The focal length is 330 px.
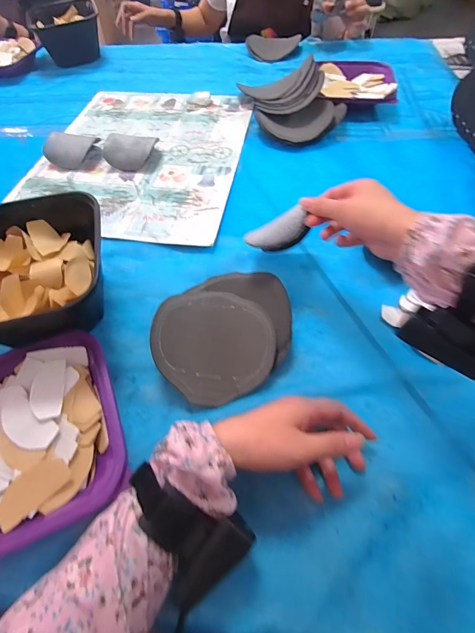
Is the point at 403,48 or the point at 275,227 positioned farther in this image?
the point at 403,48

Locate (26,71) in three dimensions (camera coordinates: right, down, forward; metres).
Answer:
(-0.589, -0.684, 0.828)

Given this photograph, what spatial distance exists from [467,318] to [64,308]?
13.89 inches

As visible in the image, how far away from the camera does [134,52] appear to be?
87.4cm

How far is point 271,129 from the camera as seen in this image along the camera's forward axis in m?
0.609

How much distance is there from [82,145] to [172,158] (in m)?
0.165

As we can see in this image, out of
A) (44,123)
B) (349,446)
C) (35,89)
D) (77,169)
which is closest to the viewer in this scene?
(349,446)

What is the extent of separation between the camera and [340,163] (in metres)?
0.584

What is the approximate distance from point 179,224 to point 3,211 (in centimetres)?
24.0

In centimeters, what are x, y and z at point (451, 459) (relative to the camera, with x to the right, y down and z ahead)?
(20.3, 13.5, 34.6)

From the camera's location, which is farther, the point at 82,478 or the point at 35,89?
the point at 35,89

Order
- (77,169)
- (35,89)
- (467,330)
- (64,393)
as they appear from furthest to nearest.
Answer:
(35,89) → (77,169) → (64,393) → (467,330)

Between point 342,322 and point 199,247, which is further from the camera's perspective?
point 199,247

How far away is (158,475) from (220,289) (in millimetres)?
231

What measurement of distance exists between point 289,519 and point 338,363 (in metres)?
0.163

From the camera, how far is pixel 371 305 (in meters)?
0.432

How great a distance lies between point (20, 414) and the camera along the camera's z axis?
0.329 metres

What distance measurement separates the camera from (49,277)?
1.216ft

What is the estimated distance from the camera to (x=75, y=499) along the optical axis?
0.310 meters

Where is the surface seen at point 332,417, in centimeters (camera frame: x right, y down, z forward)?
(8.7, 9.2, 32.4)

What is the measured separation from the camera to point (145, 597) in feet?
0.837

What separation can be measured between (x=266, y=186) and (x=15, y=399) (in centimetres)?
46.8

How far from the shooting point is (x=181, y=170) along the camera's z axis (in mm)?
573
